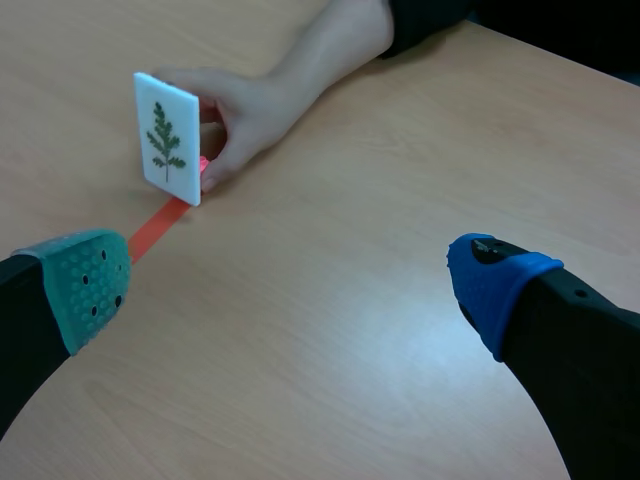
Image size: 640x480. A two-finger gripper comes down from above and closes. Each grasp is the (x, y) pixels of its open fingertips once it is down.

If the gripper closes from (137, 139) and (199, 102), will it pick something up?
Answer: Yes

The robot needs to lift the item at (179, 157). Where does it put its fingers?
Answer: [[126, 108], [218, 132]]

